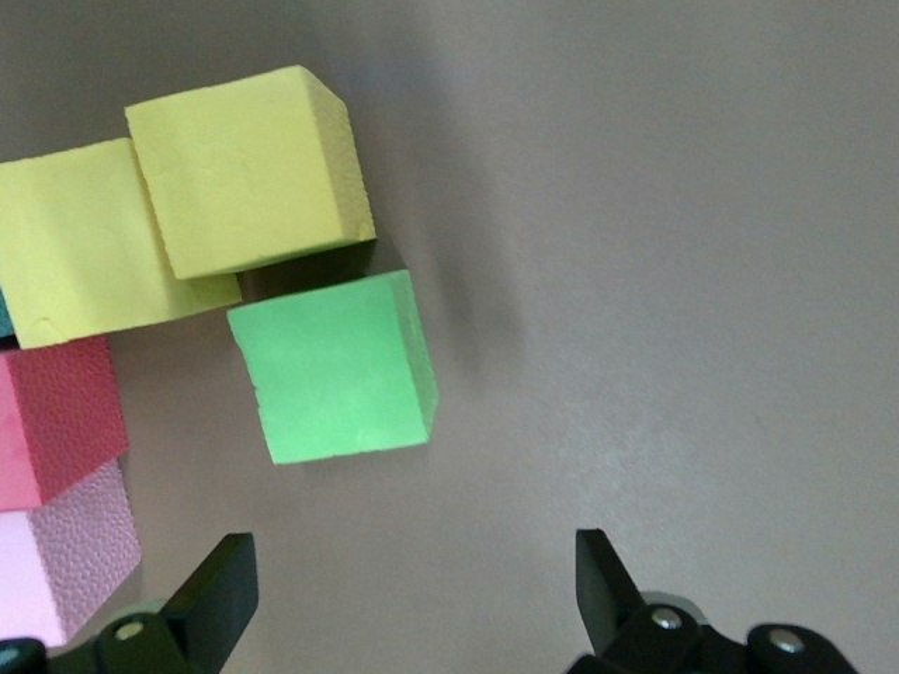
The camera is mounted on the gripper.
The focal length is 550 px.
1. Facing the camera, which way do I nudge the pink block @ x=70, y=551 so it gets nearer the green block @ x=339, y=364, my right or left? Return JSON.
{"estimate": "left"}
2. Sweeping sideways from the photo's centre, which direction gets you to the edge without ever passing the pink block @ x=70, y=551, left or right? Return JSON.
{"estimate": "right"}
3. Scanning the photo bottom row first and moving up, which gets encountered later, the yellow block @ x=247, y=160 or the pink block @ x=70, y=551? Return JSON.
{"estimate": "the yellow block"}
